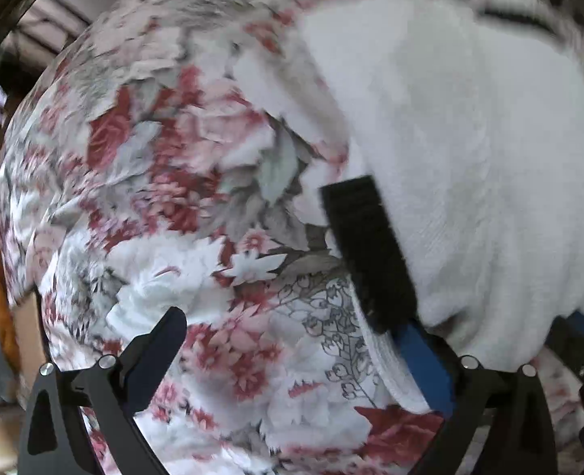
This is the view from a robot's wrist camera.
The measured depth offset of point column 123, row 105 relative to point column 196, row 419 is 4.2 cm.
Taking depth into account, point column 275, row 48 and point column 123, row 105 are 14.1 cm apart.
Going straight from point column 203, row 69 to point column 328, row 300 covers 17.9 cm.
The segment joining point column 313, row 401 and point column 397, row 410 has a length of 4.5 cm.
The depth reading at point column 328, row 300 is 12.2 cm.
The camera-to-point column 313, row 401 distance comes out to 10.7 cm.
